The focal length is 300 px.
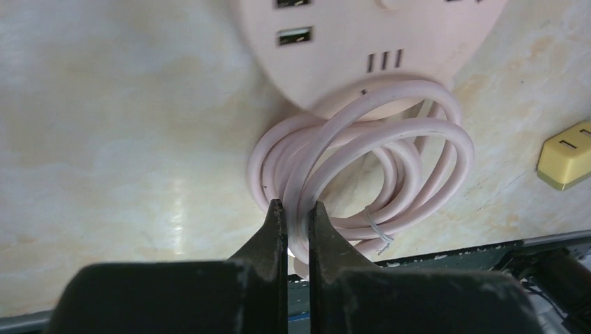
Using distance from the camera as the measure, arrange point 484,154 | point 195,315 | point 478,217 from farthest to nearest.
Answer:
point 478,217 > point 484,154 > point 195,315

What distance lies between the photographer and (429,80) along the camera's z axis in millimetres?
140

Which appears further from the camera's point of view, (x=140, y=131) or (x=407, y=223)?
(x=407, y=223)

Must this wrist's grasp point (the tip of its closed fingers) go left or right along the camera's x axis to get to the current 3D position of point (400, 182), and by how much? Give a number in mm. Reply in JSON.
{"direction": "right", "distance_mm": 56}

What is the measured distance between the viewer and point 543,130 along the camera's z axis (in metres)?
0.24

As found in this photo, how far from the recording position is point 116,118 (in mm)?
128

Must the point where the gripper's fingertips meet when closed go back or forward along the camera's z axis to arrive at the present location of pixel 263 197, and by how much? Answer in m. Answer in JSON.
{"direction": "forward", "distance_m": 0.021}

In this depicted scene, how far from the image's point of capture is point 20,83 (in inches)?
4.30

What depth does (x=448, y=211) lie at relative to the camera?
0.28 m

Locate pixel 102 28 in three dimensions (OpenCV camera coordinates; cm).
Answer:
(-7.1, -5.0, 10.7)

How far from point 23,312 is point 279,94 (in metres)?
0.21

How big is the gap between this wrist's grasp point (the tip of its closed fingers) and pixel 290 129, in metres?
0.04

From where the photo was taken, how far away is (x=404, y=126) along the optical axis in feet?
0.40

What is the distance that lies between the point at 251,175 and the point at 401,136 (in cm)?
8.0

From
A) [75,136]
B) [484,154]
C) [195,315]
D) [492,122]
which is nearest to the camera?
[195,315]

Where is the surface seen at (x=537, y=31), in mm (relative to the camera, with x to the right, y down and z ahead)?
(138, -79, 173)

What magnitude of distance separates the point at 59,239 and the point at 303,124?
14.3 centimetres

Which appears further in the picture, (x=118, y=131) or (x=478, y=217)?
(x=478, y=217)

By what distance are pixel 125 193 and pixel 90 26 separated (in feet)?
0.27

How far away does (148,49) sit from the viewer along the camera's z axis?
115mm

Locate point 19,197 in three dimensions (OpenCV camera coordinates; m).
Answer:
(-0.129, 0.014, 0.136)

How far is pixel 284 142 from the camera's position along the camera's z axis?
155mm

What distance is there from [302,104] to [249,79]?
2.8cm

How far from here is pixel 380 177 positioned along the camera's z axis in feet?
0.69

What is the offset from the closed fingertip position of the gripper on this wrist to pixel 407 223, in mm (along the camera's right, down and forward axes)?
(61, 13, 22)

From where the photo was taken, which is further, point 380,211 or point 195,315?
point 380,211

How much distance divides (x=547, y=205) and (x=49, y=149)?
0.45 m
